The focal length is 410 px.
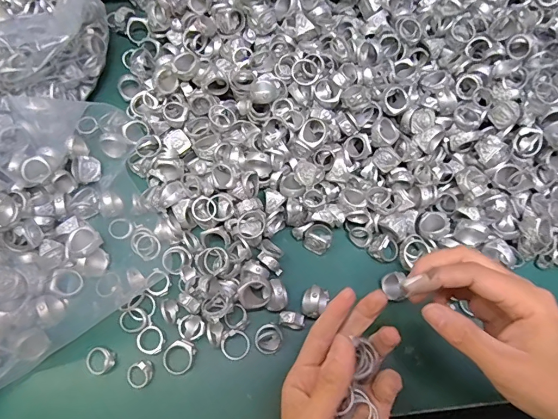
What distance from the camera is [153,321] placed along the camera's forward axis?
0.35 metres

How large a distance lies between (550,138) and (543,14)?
0.13 metres

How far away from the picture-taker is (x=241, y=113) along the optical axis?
15.87 inches

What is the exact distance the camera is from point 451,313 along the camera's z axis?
246 mm

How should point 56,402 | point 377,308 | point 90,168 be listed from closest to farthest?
1. point 377,308
2. point 56,402
3. point 90,168

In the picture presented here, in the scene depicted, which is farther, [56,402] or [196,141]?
[196,141]

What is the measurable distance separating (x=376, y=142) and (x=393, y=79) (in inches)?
2.60

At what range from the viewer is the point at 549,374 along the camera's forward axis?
23.4 centimetres

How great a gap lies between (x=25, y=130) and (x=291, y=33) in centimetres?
27.4

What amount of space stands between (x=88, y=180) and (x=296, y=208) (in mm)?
198

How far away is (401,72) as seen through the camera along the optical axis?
0.40m

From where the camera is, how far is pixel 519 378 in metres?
0.23

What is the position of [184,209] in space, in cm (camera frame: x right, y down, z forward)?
(-8.5, 0.0, 37.2)

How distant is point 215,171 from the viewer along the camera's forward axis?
1.258ft

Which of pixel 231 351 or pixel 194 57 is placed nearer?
pixel 231 351

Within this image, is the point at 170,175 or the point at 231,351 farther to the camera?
the point at 170,175

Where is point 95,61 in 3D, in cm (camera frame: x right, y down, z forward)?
(-18.5, -15.0, 41.7)

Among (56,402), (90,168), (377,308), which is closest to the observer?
(377,308)

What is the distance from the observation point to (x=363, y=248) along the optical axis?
0.38 meters

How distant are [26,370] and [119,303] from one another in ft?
0.28

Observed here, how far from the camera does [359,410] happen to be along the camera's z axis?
262 mm

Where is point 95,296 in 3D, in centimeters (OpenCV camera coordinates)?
(-15.9, 7.6, 35.8)

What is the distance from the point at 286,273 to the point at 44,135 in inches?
10.78
